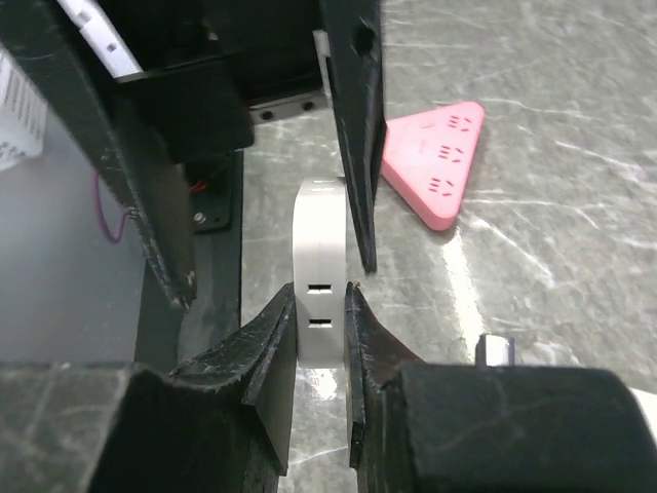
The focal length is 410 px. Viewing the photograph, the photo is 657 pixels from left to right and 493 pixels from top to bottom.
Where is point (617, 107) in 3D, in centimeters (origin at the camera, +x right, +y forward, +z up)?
(31.0, 44.0, 15.1)

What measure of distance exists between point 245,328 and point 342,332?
0.024 meters

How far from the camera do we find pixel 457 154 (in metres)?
0.420

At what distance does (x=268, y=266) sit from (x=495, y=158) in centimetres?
27.8

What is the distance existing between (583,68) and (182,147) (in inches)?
19.44

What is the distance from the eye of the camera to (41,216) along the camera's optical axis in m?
0.560

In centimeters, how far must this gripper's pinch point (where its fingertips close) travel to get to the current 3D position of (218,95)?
9.1

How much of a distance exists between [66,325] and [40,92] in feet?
1.428

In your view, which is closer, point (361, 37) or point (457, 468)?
point (457, 468)

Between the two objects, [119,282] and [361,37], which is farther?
[119,282]

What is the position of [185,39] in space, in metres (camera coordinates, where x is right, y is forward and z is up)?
(-0.058, 0.153, 0.078)

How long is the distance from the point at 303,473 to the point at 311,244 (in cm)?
6.1

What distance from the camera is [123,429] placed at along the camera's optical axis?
0.102ft

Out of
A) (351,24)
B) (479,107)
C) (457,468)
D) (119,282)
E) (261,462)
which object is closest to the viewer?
(457,468)

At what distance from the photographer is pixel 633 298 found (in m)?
0.353

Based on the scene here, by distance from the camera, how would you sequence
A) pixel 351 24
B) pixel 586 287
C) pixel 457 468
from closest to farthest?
pixel 457 468, pixel 351 24, pixel 586 287

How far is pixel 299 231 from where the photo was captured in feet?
0.402

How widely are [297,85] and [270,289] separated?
11.30 inches

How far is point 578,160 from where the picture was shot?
422mm

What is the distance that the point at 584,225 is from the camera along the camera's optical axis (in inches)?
15.39

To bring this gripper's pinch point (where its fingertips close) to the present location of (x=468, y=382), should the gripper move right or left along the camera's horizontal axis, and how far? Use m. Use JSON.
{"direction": "right", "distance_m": 0.016}

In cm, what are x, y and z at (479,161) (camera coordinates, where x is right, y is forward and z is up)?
(16.0, 44.7, 9.2)

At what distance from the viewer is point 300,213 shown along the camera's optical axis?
12.4cm

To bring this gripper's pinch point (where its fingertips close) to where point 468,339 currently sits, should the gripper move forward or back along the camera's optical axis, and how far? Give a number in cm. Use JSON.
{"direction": "forward", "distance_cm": 21.9}

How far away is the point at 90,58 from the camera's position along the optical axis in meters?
0.128

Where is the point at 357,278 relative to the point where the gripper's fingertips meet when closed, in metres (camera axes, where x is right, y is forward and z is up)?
(0.028, 0.269, -0.017)

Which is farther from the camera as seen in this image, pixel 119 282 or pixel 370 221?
pixel 119 282
